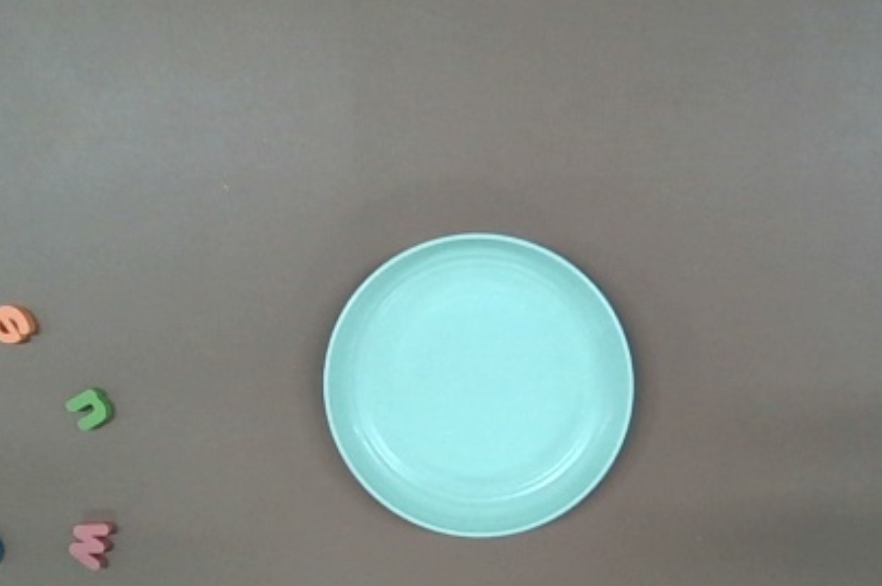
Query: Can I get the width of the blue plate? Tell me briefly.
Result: The blue plate: about 19.8 cm.
